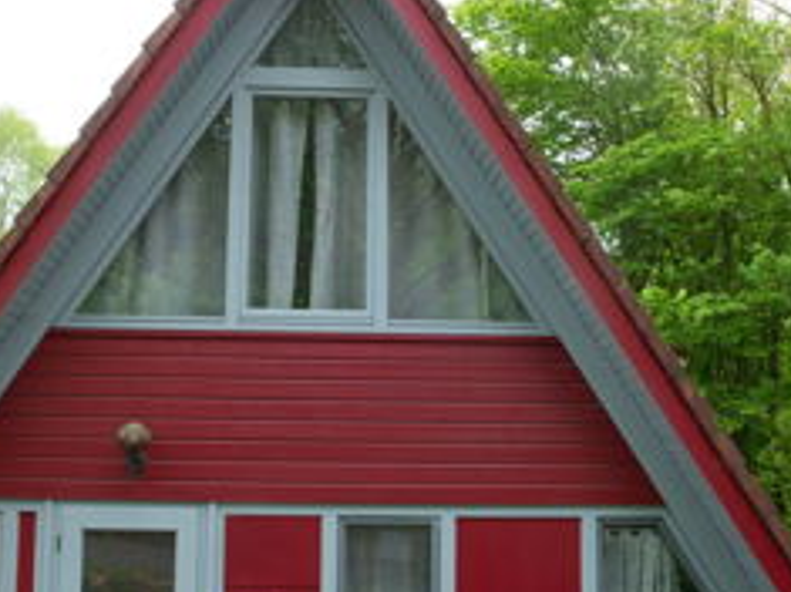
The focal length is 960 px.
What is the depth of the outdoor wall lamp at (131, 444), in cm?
526.2
